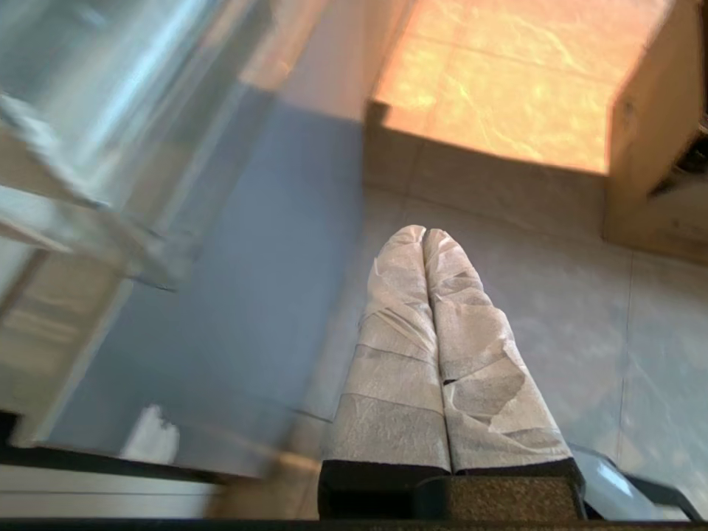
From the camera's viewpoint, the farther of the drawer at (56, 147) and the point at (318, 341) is the point at (318, 341).
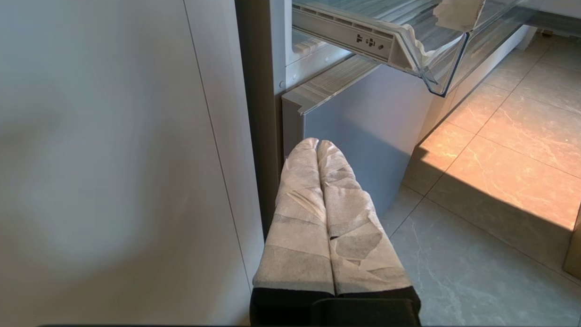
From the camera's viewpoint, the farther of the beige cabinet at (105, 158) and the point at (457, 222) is the point at (457, 222).
